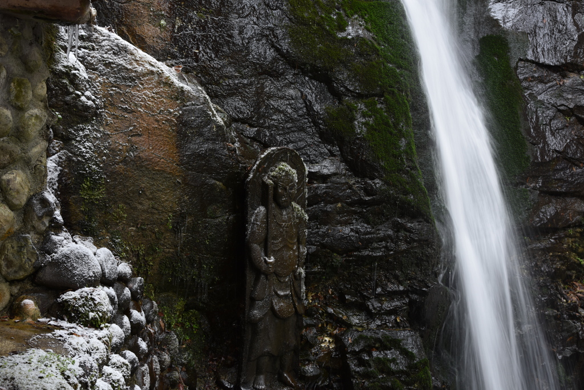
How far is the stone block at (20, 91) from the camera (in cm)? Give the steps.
Opposite edges: (20, 77), (20, 109)
Real size ~ 17.2 cm
Size in pixels = 109 - 77 = 32 px
Focal length ~ 420 px
Distance = focal length * real size / size in pixels = 420 * 17.2 / 32 = 225.8 cm
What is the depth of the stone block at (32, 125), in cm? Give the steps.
Opposite edges: (41, 110), (20, 137)
Real size ~ 19.3 cm
Size in pixels = sqrt((41 - 20)**2 + (137 - 110)**2) = 34 px
Distance = focal length * real size / size in pixels = 420 * 19.3 / 34 = 238.4 cm
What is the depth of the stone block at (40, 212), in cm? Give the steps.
Opposite edges: (49, 192), (30, 227)
Real size ~ 24.2 cm
Size in pixels = sqrt((49 - 30)**2 + (227 - 192)**2) = 40 px
Distance = focal length * real size / size in pixels = 420 * 24.2 / 40 = 254.1 cm
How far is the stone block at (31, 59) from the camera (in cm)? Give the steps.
Opposite edges: (25, 49), (36, 71)
Real size ~ 14.0 cm
Size in pixels = sqrt((36 - 25)**2 + (71 - 49)**2) = 25 px
Distance = focal length * real size / size in pixels = 420 * 14.0 / 25 = 235.2 cm
